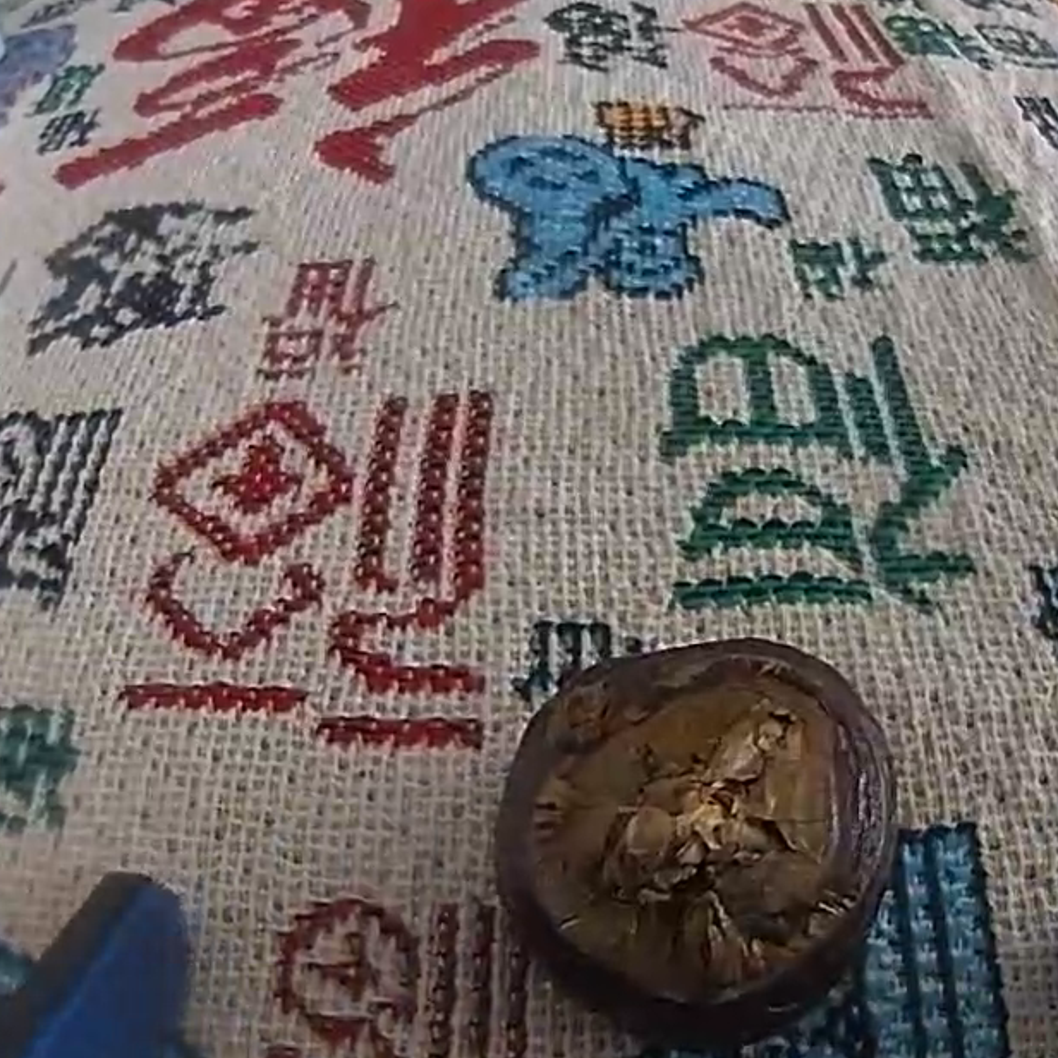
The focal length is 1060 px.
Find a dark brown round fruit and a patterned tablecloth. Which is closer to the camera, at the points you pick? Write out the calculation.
Dark brown round fruit: at (696, 837), depth ≈ 9.1 cm
Patterned tablecloth: at (808, 279), depth ≈ 17.8 cm
Depths: 9.1 < 17.8
Answer: dark brown round fruit
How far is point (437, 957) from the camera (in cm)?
10.9
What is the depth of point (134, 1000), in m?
0.092
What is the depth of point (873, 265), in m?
0.181
